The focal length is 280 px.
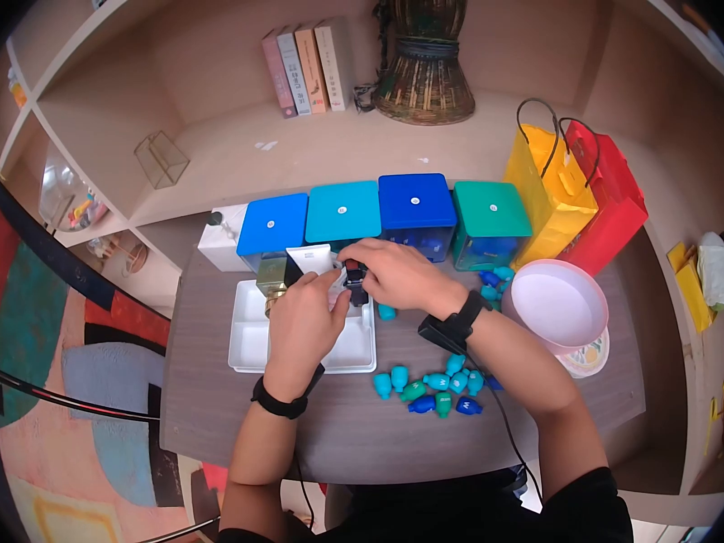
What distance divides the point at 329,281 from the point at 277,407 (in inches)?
6.48

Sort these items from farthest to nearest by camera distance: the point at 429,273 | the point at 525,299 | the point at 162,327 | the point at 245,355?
the point at 162,327, the point at 245,355, the point at 525,299, the point at 429,273

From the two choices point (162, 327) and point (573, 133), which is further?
point (162, 327)

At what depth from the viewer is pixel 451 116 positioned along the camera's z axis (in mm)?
623

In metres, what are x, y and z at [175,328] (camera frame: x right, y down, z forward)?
(-0.414, 0.125, 0.509)

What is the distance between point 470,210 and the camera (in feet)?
1.390

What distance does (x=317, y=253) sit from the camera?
378 millimetres

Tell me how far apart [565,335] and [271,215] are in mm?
568

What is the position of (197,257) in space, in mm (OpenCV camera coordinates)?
(-409, -37, 605)

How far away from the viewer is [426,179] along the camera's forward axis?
46.7cm

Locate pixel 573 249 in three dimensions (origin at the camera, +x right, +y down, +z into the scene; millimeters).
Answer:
(365, -39, 380)

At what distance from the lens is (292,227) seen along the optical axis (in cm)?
44.8

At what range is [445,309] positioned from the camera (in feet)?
1.036

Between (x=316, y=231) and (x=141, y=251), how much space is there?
1565 millimetres

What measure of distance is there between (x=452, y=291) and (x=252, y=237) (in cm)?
33.5

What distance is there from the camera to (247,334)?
48.9 centimetres

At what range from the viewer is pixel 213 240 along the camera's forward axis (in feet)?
1.553

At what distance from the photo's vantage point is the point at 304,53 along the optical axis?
0.549 m

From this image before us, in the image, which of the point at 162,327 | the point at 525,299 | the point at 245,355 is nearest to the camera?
the point at 525,299

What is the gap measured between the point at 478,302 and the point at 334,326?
0.171 m

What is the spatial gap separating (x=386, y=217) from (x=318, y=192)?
5.31 inches

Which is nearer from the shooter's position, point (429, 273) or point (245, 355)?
point (429, 273)

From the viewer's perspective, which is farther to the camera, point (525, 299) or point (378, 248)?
point (525, 299)
